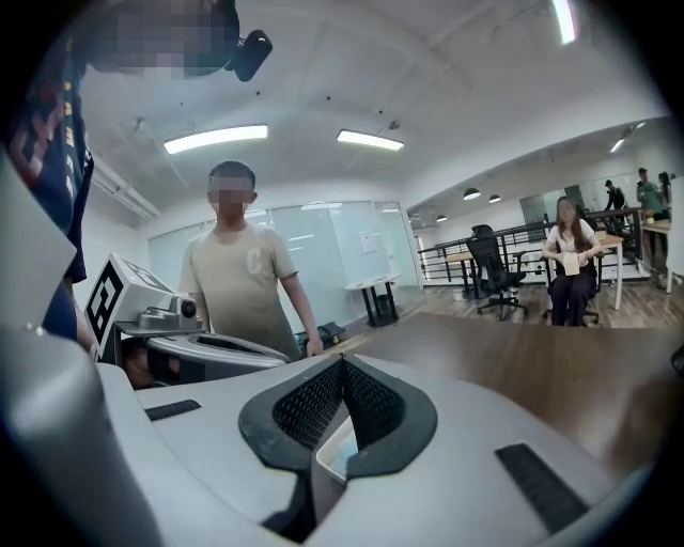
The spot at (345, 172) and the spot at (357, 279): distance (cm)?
233.1
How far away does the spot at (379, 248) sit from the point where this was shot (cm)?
347.8
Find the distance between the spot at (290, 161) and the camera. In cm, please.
264.9
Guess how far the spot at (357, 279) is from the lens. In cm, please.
317.4
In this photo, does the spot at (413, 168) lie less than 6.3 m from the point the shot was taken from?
yes
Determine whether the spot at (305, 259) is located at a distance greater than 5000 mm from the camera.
no
